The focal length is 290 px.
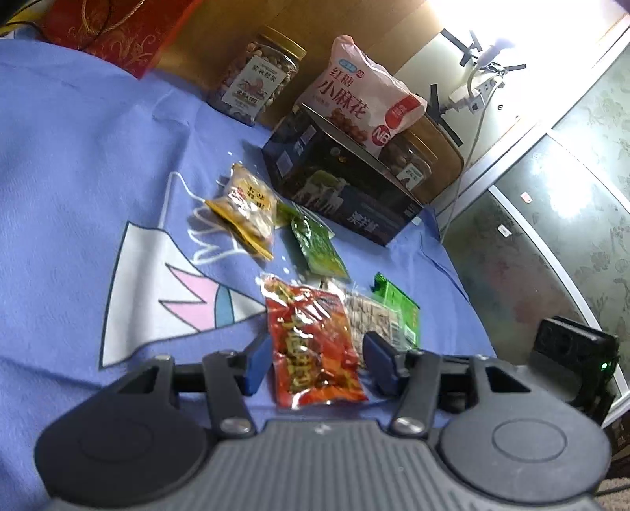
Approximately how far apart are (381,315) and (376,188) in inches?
6.56

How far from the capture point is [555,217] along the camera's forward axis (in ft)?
1.872

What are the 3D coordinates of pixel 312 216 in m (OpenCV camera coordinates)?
(-0.011, -0.060, 0.326)

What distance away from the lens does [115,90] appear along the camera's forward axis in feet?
0.679

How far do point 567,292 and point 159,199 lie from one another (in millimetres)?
786

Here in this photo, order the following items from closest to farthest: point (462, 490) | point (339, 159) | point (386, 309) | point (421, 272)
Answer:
point (462, 490) < point (386, 309) < point (339, 159) < point (421, 272)

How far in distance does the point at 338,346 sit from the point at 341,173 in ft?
0.668

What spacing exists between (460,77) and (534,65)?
311 millimetres

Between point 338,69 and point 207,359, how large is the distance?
1.680 feet

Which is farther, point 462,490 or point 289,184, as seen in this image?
point 289,184

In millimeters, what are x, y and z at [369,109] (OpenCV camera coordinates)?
(88, -295, 477)

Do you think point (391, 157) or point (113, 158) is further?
point (391, 157)

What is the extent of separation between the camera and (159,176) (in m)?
0.185

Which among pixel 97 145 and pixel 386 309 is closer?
pixel 97 145

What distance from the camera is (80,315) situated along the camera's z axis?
9.4cm

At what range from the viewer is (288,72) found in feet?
1.258

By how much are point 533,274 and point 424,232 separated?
31.4 centimetres

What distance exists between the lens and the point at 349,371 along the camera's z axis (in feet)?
0.579

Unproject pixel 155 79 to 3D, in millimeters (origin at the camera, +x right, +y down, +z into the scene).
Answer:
(-231, -263, 292)

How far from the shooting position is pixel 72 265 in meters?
0.102

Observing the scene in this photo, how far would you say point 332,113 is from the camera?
47.1 cm

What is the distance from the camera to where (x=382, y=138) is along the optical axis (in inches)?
20.56

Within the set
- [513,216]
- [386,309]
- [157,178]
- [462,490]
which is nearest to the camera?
[462,490]
